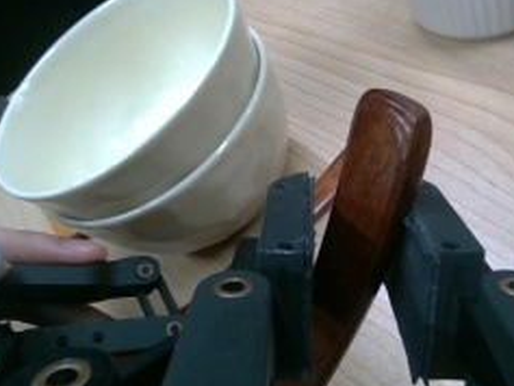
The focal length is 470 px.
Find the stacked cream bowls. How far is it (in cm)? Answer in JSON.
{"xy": [139, 111], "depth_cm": 24.6}
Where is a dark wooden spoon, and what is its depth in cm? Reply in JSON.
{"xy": [371, 191], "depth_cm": 8.6}
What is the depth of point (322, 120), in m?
0.256
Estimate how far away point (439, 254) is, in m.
0.073
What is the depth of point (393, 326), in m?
0.176
